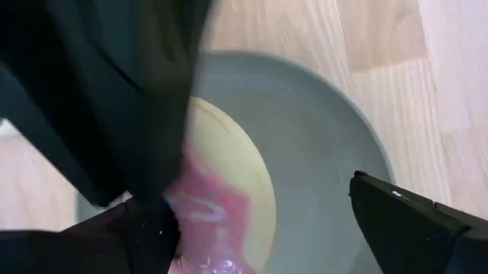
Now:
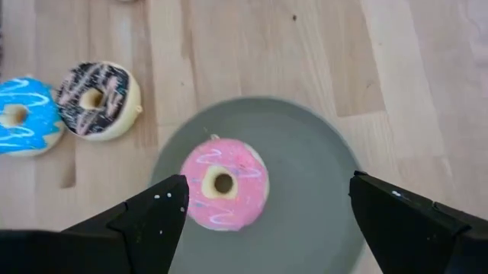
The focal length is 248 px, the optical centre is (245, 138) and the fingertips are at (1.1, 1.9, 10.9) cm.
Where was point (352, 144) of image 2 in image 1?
[372, 110]
